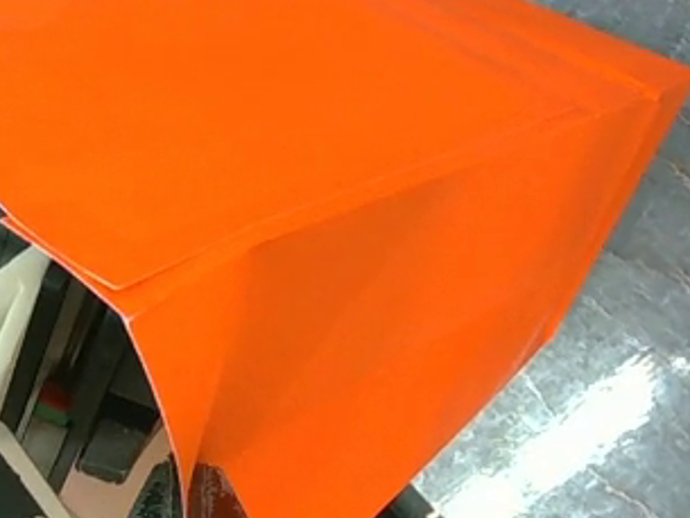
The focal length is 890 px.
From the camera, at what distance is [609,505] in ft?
1.222

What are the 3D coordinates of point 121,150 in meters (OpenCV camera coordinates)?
(-0.038, -0.019, 0.151)

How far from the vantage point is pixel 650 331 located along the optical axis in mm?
360

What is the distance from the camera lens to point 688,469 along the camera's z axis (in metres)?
0.361

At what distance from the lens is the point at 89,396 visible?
0.155 m

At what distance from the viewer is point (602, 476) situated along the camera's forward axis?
37.2 cm

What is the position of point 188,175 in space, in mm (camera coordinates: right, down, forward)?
(-27, -14, 152)

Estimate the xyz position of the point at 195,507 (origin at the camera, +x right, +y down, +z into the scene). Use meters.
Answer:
(-0.020, 0.034, 0.118)

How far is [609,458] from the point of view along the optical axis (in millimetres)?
370

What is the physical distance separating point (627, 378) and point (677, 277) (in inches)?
1.70

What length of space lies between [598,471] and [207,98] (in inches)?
10.42

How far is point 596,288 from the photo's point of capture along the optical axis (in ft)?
1.199

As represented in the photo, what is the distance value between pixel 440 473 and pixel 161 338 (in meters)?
0.291

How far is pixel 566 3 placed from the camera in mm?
357

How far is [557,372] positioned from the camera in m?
0.374
